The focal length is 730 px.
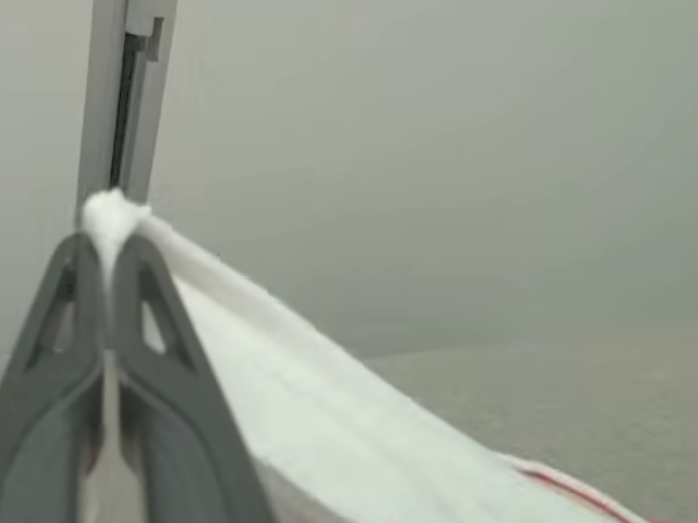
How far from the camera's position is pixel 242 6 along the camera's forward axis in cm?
58.8

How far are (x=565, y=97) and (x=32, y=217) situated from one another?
56.3 centimetres

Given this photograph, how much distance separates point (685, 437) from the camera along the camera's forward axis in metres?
0.496

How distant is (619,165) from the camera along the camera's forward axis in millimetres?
943

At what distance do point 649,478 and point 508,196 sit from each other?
46.7cm

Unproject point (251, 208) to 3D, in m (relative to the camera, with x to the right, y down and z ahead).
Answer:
(-0.090, -0.050, 0.696)

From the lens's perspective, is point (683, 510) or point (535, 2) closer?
point (683, 510)

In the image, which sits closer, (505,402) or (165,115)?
(505,402)

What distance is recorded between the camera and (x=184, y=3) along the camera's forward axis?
1.833 ft

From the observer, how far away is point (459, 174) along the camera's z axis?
0.816m

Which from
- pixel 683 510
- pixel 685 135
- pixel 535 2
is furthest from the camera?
pixel 685 135

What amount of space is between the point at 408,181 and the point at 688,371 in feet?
0.988

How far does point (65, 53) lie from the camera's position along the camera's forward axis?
1.740ft

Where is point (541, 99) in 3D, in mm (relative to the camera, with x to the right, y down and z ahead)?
(190, -168, 824)

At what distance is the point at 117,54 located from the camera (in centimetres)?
55.9

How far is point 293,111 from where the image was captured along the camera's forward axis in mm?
666

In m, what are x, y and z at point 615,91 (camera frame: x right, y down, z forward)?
(0.274, -0.183, 0.876)

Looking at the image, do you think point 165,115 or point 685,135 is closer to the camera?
point 165,115

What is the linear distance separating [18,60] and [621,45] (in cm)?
62.1

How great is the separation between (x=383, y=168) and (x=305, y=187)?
0.281 ft

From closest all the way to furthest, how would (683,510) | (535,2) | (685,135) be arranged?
(683,510) → (535,2) → (685,135)

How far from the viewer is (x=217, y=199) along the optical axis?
0.669 meters

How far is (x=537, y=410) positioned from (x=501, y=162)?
411 millimetres
